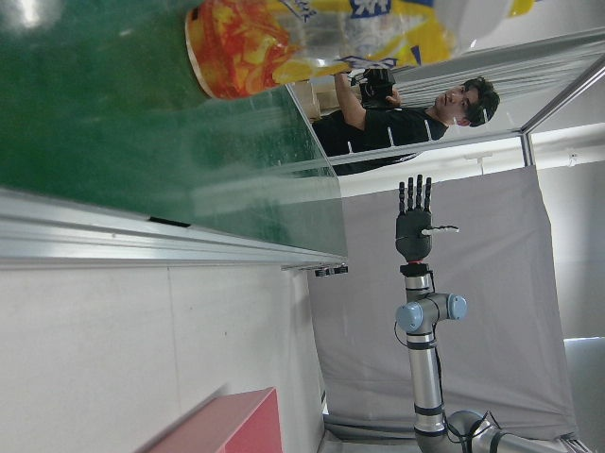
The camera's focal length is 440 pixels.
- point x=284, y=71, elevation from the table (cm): 6
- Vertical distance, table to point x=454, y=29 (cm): 17
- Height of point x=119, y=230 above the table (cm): 0
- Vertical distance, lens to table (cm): 11
